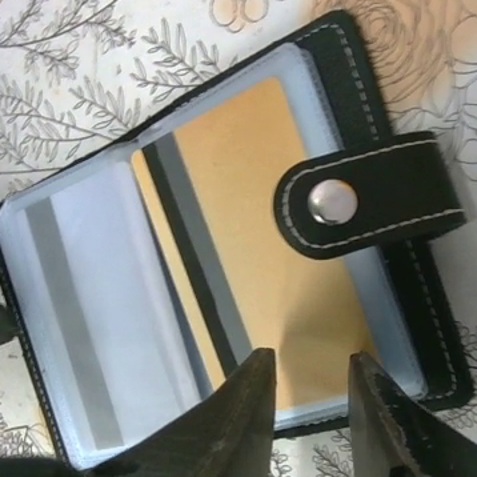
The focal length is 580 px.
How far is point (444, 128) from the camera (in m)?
0.14
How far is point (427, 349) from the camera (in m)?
0.14
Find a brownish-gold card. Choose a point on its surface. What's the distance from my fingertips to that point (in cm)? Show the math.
Where the fingertips would meet: pixel (311, 364), depth: about 14.9 cm
Brownish-gold card: pixel (264, 296), depth: about 16.1 cm
Ahead = object depth - fingertip depth = 16.1 - 14.9 = 1.2 cm
Right of the fingertips: about -1.3 cm
Down from the fingertips: about -1.7 cm
Distance = sqrt(ahead^2 + right^2 + down^2) = sqrt(1.2^2 + (-1.3)^2 + (-1.7)^2) = 2.5 cm
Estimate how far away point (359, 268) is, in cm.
14.8
